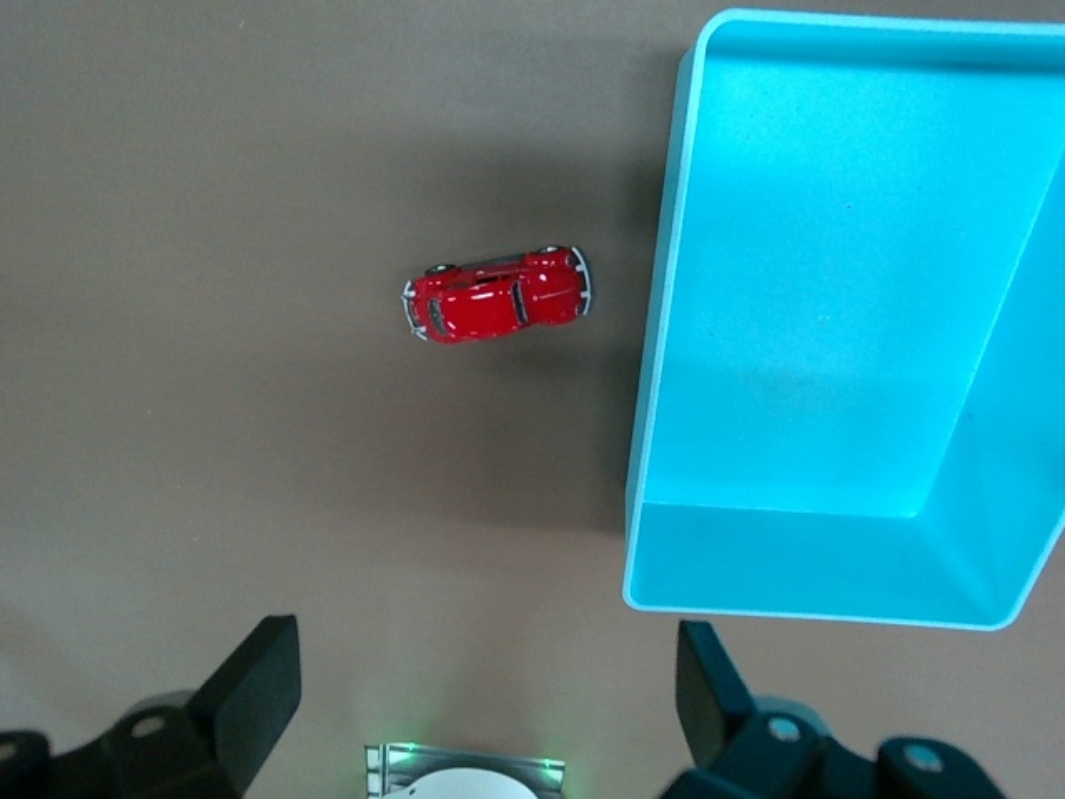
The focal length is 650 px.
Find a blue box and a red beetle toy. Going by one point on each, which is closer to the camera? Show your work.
Blue box: pixel (799, 558), depth: about 43.3 cm
Red beetle toy: pixel (496, 298), depth: about 38.0 cm
Compare the depths: 38.0 < 43.3
Closer: red beetle toy
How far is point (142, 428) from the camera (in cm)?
46.7
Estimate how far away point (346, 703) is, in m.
0.589
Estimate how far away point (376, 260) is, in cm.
40.7
